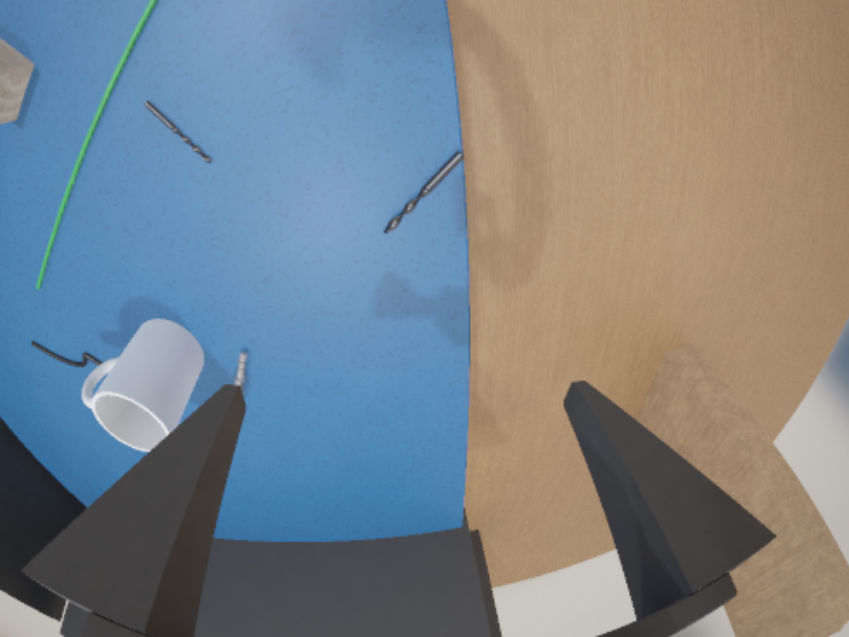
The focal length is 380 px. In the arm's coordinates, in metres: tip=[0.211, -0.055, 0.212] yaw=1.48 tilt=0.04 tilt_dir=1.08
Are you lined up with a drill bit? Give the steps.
Drill bit: at (426, 189)
Where the gripper would land: (379, 196)
Offset right in the image ≈ 0.030 m
Offset up in the image ≈ 0.008 m
Image right, in the arm's axes = (cos(yaw), sin(yaw)) = (cos(1.48), sin(1.48)) = (0.091, 0.996)
Image up, in the arm's axes = (-sin(yaw), cos(yaw)) = (-0.996, 0.091)
Move = offset right × image right + offset up × image up = 0.030 × (0.091, 0.996) + 0.008 × (-0.996, 0.091) = (-0.005, 0.031) m
Goal = tip + move = (0.211, -0.055) + (-0.005, 0.031) = (0.206, -0.024) m
Distance to move = √((-0.005)² + 0.031²) = 0.031 m
Lined up (within 0.02 m)? 0.031 ≥ 0.02, so no
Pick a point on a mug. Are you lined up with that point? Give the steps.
Mug: at (146, 381)
Where the gripper would land: (379, 196)
Offset right in the image ≈ -0.170 m
Offset up in the image ≈ -0.106 m
Image right, in the arm's axes = (cos(yaw), sin(yaw)) = (cos(1.48), sin(1.48)) = (0.091, 0.996)
Image up, in the arm's axes = (-sin(yaw), cos(yaw)) = (-0.996, 0.091)
Move = offset right × image right + offset up × image up = -0.170 × (0.091, 0.996) + (-0.106) × (-0.996, 0.091) = (0.090, -0.179) m
Goal = tip + move = (0.211, -0.055) + (0.090, -0.179) = (0.301, -0.234) m
Distance to move = √(0.090² + (-0.179)²) = 0.200 m
Lined up (within 0.02 m)? 0.200 ≥ 0.02, so no
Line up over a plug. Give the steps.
Plug: at (239, 373)
Where the gripper would land: (379, 196)
Offset right in the image ≈ -0.120 m
Offset up in the image ≈ -0.149 m
Image right, in the arm's axes = (cos(yaw), sin(yaw)) = (cos(1.48), sin(1.48)) = (0.091, 0.996)
Image up, in the arm's axes = (-sin(yaw), cos(yaw)) = (-0.996, 0.091)
Move = offset right × image right + offset up × image up = -0.120 × (0.091, 0.996) + (-0.149) × (-0.996, 0.091) = (0.137, -0.133) m
Goal = tip + move = (0.211, -0.055) + (0.137, -0.133) = (0.348, -0.188) m
Distance to move = √(0.137² + (-0.133)²) = 0.191 m
Lined up to begin with (within 0.02 m)? 0.191 ≥ 0.02, so no
